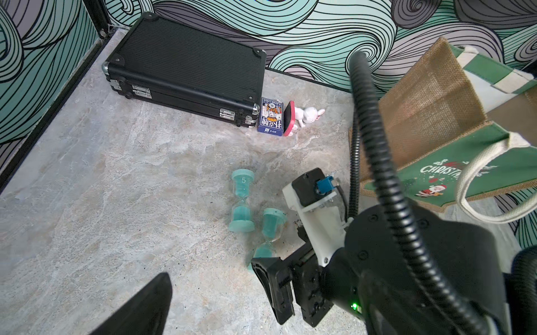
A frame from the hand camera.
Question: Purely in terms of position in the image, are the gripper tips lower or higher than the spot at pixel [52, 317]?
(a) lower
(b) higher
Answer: (b)

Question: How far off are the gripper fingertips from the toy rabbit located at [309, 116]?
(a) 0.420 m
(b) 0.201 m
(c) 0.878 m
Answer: (a)

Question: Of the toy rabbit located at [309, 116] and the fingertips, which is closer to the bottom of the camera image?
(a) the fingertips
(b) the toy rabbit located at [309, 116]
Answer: (a)

